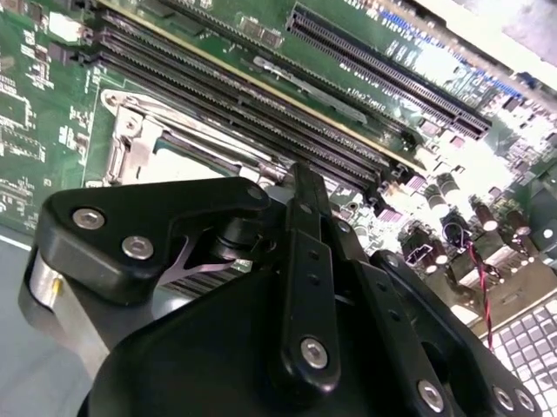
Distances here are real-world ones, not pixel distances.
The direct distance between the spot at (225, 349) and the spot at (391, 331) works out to 3.8 cm.
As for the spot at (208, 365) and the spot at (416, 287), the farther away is the spot at (416, 287).
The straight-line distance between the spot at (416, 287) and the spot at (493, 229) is 9.0 cm.
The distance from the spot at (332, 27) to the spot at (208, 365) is 12.0 cm.
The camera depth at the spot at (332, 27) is 12.7 cm.
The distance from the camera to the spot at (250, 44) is 13.4 cm.
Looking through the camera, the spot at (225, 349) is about 6.6 cm away.
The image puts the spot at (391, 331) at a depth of 7.8 cm.
